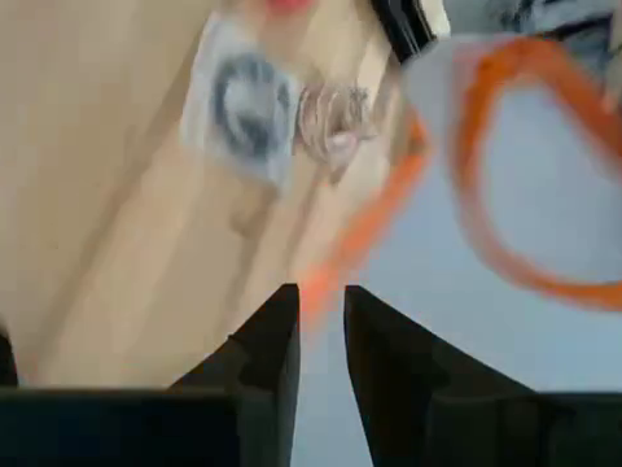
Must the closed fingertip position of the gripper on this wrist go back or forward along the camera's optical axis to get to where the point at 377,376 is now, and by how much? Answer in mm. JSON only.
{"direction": "back", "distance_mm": 30}

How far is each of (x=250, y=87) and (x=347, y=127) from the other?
144 mm

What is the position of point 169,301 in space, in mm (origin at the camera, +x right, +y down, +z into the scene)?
(-93, 45, 270)

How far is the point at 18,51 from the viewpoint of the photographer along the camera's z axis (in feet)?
0.64

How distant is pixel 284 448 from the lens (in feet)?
0.21

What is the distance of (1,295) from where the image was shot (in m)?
0.19

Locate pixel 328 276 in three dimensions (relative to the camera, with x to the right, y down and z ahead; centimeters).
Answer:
(1.7, 4.3, 42.1)

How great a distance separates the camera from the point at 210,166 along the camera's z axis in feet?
0.96

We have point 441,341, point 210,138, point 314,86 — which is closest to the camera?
point 441,341

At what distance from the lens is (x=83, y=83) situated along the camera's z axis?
219 mm

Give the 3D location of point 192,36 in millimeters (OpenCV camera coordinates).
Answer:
(-80, -132, 277)

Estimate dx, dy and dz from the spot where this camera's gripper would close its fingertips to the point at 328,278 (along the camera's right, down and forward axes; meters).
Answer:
(0.013, 0.026, 0.312)

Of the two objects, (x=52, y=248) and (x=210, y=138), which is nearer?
(x=52, y=248)

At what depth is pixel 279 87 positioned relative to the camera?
34.9 centimetres

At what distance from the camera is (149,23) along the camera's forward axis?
25.0 cm

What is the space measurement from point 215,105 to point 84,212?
0.398ft

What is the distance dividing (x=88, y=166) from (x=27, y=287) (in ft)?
0.23

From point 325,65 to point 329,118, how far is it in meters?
0.05

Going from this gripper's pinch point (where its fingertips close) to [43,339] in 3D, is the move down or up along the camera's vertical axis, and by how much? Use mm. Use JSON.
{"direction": "down", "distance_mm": 36}

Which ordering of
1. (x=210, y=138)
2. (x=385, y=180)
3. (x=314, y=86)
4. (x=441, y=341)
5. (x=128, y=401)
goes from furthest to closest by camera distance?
1. (x=385, y=180)
2. (x=314, y=86)
3. (x=210, y=138)
4. (x=441, y=341)
5. (x=128, y=401)

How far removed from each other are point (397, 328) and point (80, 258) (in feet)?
0.66

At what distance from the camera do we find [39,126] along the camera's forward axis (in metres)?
0.20

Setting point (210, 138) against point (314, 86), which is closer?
point (210, 138)

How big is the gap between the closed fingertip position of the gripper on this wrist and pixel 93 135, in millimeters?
185

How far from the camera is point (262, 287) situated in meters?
0.34

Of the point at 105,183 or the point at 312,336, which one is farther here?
the point at 312,336

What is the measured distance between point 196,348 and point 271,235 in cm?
11.0
